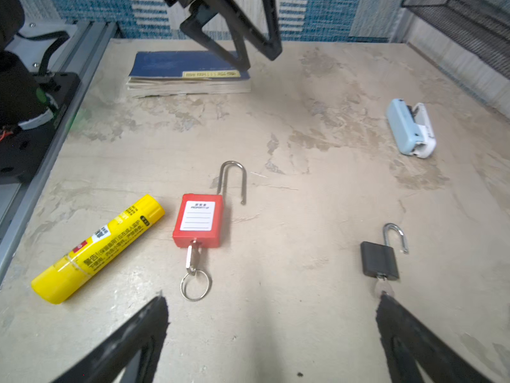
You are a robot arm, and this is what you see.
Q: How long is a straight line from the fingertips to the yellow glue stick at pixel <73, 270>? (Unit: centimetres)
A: roughly 16 centimetres
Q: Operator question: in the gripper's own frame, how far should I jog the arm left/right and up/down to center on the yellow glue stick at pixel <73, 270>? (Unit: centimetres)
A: 15 centimetres to the left / 4 centimetres down
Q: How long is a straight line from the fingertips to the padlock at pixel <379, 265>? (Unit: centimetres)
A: roughly 15 centimetres
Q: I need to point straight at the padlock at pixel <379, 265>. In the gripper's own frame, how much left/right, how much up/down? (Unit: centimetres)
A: 10 centimetres to the right / 6 centimetres down
